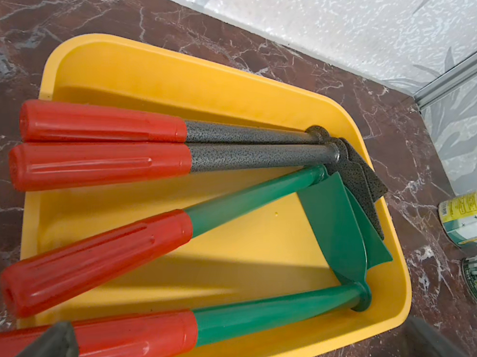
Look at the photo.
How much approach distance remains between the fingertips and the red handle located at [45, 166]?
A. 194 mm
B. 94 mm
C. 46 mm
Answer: B
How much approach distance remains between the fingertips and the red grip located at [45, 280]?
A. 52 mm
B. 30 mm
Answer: A
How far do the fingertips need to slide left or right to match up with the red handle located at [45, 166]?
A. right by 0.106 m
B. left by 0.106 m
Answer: B
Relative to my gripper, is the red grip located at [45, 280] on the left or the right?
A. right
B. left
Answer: B
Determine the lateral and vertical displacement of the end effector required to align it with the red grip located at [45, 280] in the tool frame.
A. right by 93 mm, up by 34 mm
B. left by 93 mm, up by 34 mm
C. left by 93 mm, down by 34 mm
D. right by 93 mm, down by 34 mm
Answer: C
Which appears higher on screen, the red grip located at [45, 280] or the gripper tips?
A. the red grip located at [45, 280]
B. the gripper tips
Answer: A
